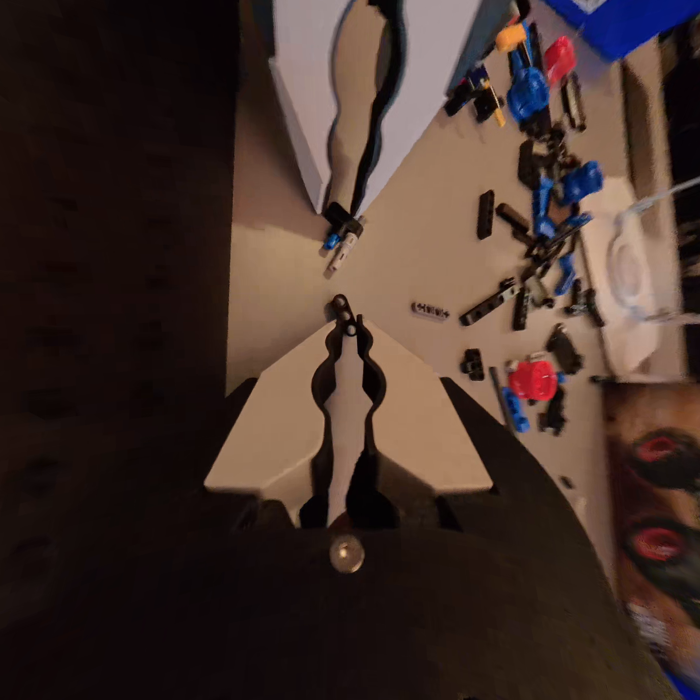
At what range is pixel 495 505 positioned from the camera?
60mm

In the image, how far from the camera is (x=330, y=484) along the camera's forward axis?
0.499 ft

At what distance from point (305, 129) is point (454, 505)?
0.139 m

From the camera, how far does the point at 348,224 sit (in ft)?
0.529

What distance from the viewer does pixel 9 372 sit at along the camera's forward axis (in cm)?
8.4

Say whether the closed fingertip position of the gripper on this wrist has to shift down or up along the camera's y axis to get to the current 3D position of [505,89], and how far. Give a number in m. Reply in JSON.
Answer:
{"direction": "up", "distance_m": 0.219}

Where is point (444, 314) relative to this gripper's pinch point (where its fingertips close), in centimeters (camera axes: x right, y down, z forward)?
(6.4, -1.0, 4.9)

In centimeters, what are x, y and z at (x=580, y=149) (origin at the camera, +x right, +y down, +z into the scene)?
(25.9, -22.6, 33.0)

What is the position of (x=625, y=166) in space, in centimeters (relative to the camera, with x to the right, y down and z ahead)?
(37.1, -24.7, 39.6)

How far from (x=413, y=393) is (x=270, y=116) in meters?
0.159

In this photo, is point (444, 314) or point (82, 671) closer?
point (82, 671)

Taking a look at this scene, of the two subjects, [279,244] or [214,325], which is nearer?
[214,325]

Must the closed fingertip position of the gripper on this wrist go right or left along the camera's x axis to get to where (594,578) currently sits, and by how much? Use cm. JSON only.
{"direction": "right", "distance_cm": 4.1}

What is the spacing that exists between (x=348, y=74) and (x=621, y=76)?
0.496 metres

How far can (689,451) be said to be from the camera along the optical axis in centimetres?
25.4

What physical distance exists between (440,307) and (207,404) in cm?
15.0

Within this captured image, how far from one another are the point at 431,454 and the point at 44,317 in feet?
0.388

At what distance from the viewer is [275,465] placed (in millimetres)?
67

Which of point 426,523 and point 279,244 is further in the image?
point 279,244

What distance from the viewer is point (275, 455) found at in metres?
0.070

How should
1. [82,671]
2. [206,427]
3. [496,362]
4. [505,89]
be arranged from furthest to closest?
[505,89] → [496,362] → [206,427] → [82,671]

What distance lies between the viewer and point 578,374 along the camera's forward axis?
0.292 m

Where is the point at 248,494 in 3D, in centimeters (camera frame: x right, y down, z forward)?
(-2.2, 3.1, 6.2)

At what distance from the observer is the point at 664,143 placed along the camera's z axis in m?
0.492

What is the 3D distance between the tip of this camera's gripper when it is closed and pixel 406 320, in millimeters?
49

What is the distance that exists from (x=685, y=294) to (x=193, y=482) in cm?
160.1

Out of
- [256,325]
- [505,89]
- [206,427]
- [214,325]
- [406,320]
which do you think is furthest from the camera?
[505,89]
